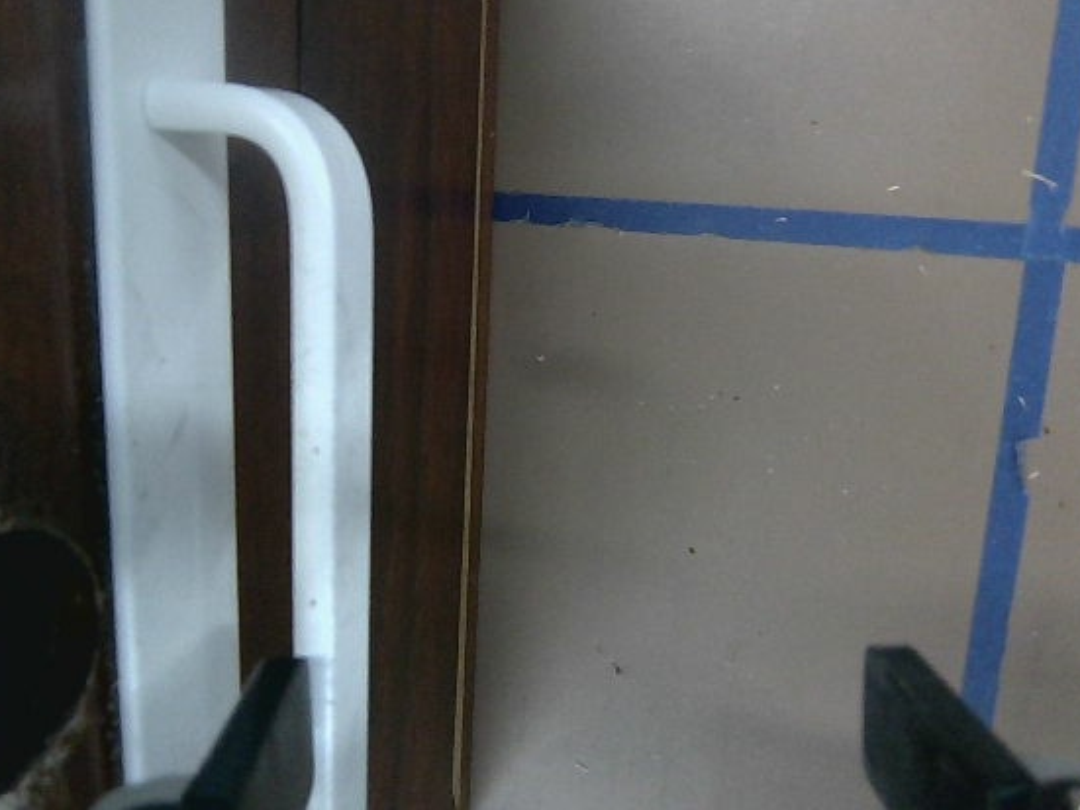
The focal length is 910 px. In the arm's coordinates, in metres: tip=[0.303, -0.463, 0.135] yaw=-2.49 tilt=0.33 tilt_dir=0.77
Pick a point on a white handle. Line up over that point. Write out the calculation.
White handle: pixel (153, 0)
Spot straight below the gripper: (688, 470)
Gap right in the image ≈ -0.055 m
Gap up in the image ≈ 0.112 m
Image right, in the arm's axes = (cos(yaw), sin(yaw)) = (cos(-2.49), sin(-2.49)) = (-0.795, -0.606)
Image up, in the arm's axes = (-sin(yaw), cos(yaw)) = (0.606, -0.795)
Move = gap right × image right + gap up × image up = -0.055 × (-0.795, -0.606) + 0.112 × (0.606, -0.795) = (0.112, -0.056) m
Goal = tip + move = (0.303, -0.463) + (0.112, -0.056) = (0.415, -0.519) m
Distance to move = √(0.112² + (-0.056)²) = 0.125 m
Lined up before the move (within 0.02 m)? 0.125 ≥ 0.02, so no
